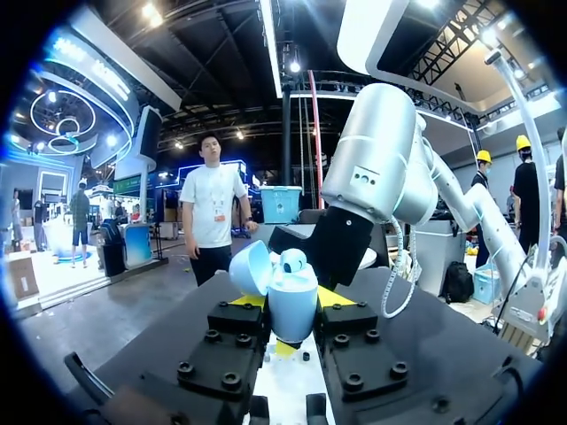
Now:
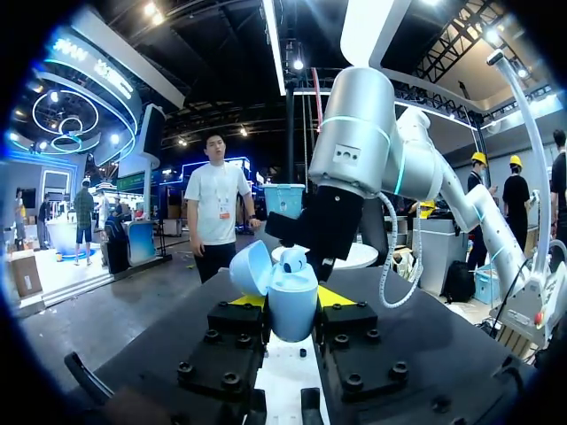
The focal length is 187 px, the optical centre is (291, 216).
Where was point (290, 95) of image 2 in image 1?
[286, 97]
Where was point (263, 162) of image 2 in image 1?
[259, 165]
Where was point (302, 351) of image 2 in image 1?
[305, 354]
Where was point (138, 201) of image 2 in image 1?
[134, 204]
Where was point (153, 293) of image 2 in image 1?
[150, 296]
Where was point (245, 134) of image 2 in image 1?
[242, 137]
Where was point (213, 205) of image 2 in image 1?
[208, 208]
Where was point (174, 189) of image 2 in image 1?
[171, 191]
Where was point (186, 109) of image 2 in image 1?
[183, 112]
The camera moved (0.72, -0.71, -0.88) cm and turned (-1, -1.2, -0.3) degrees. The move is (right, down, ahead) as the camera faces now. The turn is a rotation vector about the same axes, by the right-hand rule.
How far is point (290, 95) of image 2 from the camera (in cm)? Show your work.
Same point in image 1: (286, 97)
Lens distortion: too large to triangulate
Depth by eye ≈ 271.1 cm
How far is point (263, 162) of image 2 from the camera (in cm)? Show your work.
Same point in image 1: (259, 165)
Lens distortion: small
Corrected for the turn = (259, 165) rotated by (1, 1.2, 0.3) degrees = (263, 161)
Disparity in y = 161 - 162 = -1 px, too small to triangulate
Depth by eye ≈ 570.4 cm
